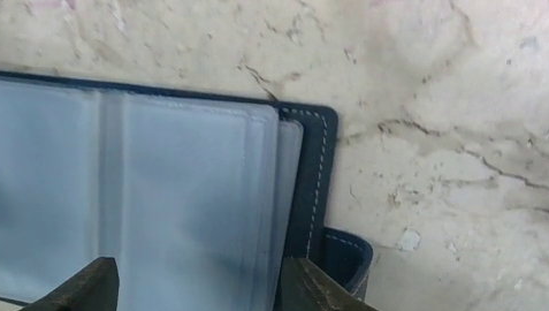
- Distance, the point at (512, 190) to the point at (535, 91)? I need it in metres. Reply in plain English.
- The straight-line distance between the point at (512, 190) and the point at (535, 91) is 0.030m.
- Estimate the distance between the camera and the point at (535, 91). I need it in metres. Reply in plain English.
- The range from the camera to the point at (535, 91) is 0.155m.
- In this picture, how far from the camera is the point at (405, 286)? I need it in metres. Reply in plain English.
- The range from the camera to the point at (405, 286) is 0.174m.
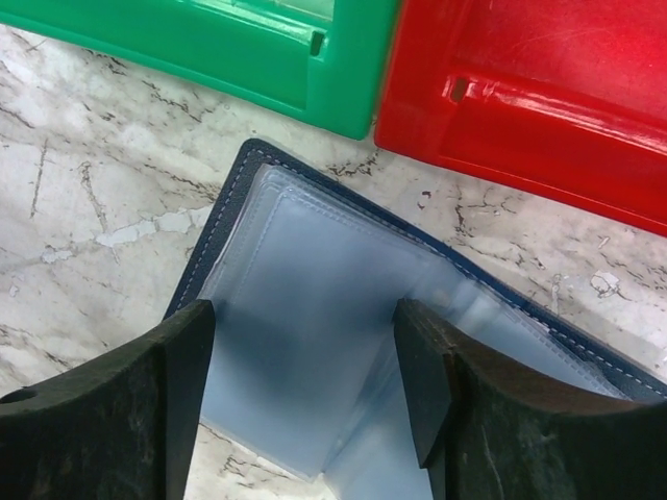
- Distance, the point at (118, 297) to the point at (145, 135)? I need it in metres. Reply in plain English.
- The straight-line distance between the point at (118, 297) and the point at (145, 135) is 0.065m.
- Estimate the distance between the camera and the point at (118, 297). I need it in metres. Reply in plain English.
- The range from the camera to the point at (118, 297) is 0.174m.
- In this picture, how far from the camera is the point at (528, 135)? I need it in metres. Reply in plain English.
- The range from the camera to the point at (528, 135) is 0.092m.
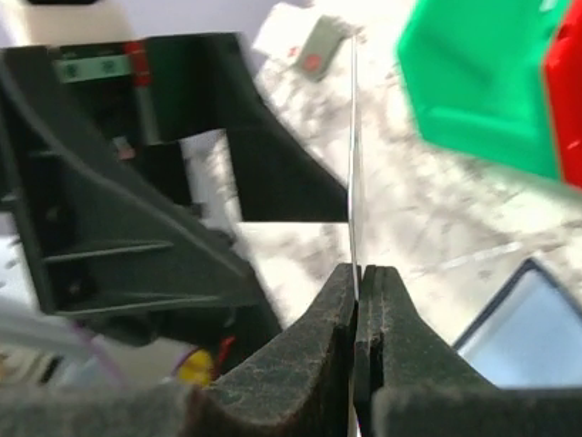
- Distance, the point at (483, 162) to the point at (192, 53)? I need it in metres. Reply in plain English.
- The straight-line distance between the point at (483, 162) and the point at (192, 53) is 0.188m.
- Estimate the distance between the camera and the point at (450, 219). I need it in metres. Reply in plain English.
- The range from the camera to the point at (450, 219) is 0.388m.
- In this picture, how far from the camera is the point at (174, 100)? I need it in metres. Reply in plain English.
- The range from the camera to the point at (174, 100) is 0.307m.
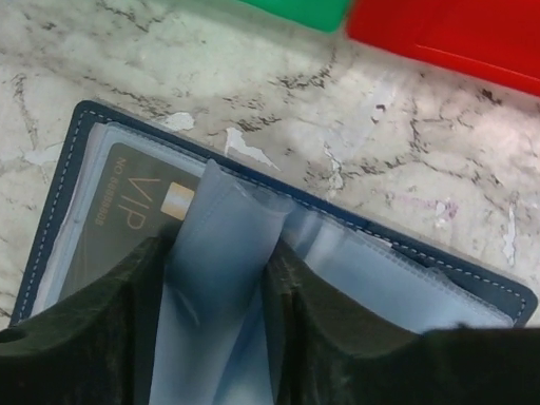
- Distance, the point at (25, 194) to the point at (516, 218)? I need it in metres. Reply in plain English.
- The straight-line distance between the point at (25, 194) and the point at (516, 218) is 0.164m.
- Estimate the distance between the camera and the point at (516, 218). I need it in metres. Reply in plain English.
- The range from the camera to the point at (516, 218) is 0.146m.
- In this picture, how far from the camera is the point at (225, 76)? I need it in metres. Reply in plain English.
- The range from the camera to the point at (225, 76) is 0.142m.
